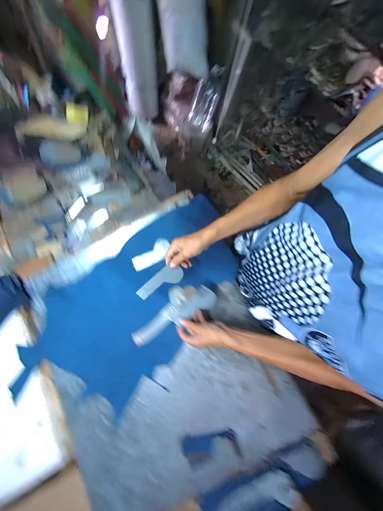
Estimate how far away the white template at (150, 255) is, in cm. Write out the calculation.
Opposite edges: (134, 268), (169, 243)
True size ≈ 14.4 cm
Apparent size = √((169 − 134)² + (268 − 243)²) = 43 px
Focal length ≈ 160 px
Distance from the camera = focal length × true size ÷ apparent size = 160 × 14.4 ÷ 43 = 53.6 cm
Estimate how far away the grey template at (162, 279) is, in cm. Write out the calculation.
Opposite edges: (136, 292), (182, 269)
True size ≈ 14.1 cm
Apparent size = √((182 − 136)² + (292 − 269)²) = 51 px
Distance from the camera = focal length × true size ÷ apparent size = 160 × 14.1 ÷ 51 = 44.2 cm
